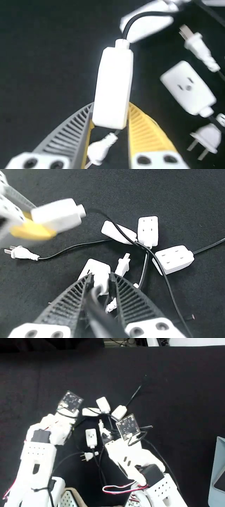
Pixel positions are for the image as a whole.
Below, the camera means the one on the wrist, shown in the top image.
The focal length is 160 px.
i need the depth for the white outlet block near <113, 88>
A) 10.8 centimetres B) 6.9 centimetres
A
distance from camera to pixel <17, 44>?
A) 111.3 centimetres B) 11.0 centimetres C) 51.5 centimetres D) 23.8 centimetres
D
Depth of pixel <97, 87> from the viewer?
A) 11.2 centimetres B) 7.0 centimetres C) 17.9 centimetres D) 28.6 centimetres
A
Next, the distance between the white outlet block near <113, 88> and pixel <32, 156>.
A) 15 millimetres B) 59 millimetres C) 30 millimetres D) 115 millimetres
B
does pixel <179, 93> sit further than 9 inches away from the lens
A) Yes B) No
B
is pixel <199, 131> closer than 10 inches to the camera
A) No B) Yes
B
